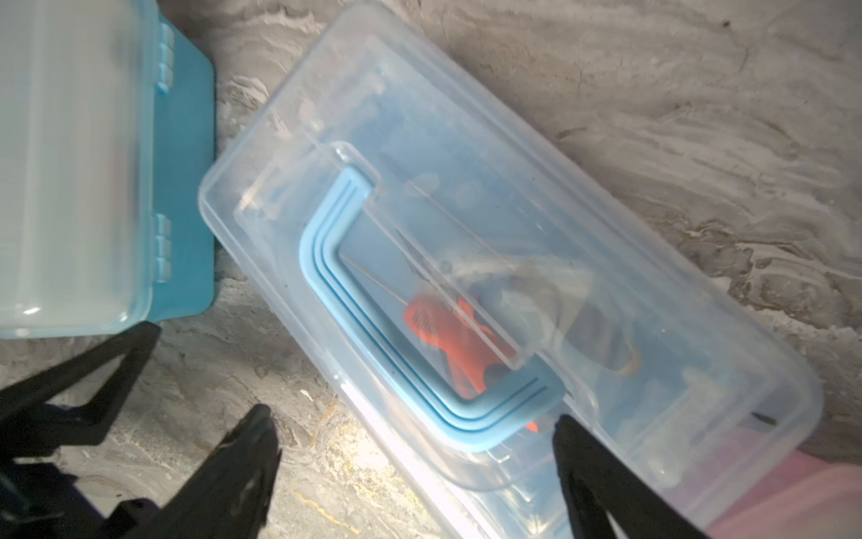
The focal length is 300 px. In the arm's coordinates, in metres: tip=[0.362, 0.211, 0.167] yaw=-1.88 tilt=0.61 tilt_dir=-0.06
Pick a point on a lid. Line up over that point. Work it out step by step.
Lid: pixel (635, 351)
Going straight down, the gripper lands at: (454, 358)
Offset right in the image ≈ 0.133 m
Offset up in the image ≈ 0.010 m
Image right, in the arm's axes = (cos(yaw), sin(yaw)) = (cos(-1.88), sin(-1.88)) = (-0.304, -0.953)
Image up, in the arm's axes = (-sin(yaw), cos(yaw)) = (0.953, -0.304)
Move = offset right * image right + offset up * image up = 0.133 * (-0.304, -0.953) + 0.010 * (0.953, -0.304) = (-0.031, -0.130) m
New position = tip + move = (0.362, 0.211) + (-0.031, -0.130) = (0.331, 0.081) m
Length of the move = sqrt((-0.031)^2 + (-0.130)^2) = 0.134 m
Lined up to begin with (within 0.02 m)? 0.134 >= 0.02, so no
